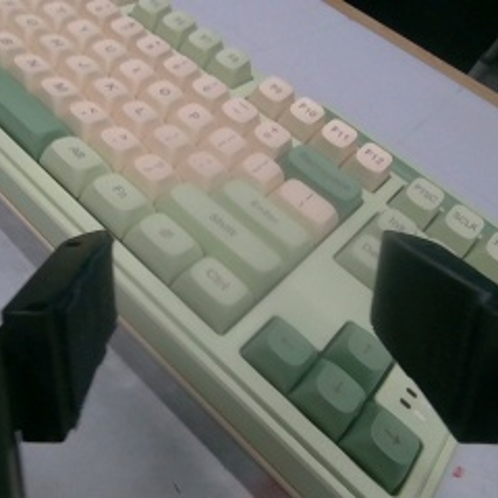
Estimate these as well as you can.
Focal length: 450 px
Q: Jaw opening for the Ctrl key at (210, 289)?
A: About 2.2 centimetres, judging by the image.
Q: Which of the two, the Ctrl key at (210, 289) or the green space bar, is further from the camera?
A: The green space bar is the more distant one.
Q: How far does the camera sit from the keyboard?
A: About 18.9 centimetres from the camera.
